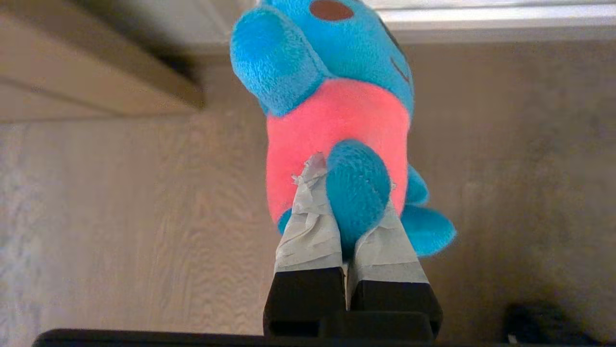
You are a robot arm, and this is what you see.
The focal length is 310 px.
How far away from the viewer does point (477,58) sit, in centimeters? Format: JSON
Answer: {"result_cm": 57.8}
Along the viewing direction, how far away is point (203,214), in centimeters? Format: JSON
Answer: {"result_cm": 60.3}
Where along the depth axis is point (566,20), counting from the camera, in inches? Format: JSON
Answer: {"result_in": 20.3}
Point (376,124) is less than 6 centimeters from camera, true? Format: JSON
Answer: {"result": false}
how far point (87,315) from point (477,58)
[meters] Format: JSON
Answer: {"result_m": 0.909}
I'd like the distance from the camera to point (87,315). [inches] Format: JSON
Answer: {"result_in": 24.5}
